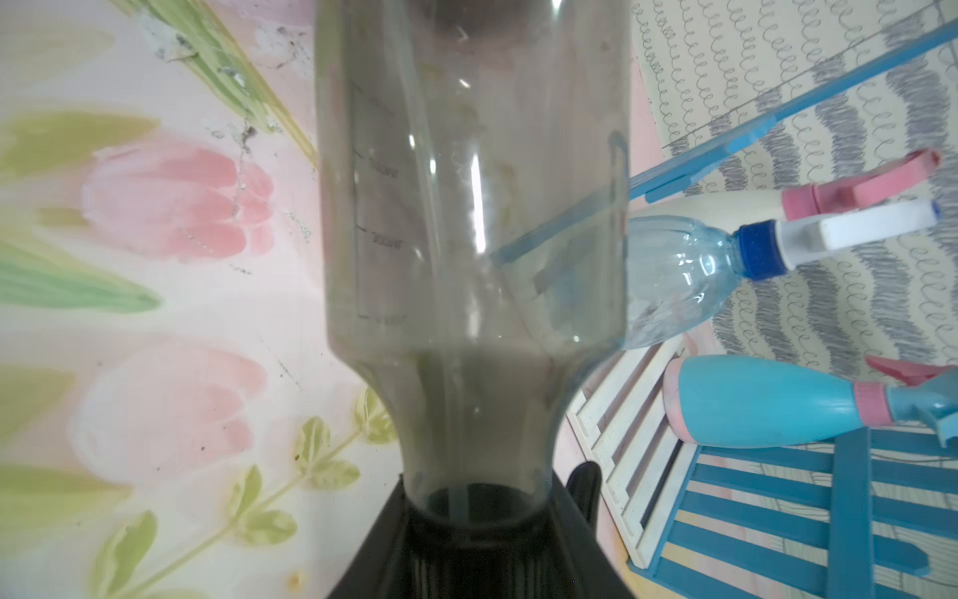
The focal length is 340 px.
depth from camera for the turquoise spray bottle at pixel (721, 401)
310 mm.
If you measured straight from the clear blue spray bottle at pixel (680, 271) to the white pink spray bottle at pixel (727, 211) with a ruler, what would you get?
105 mm.
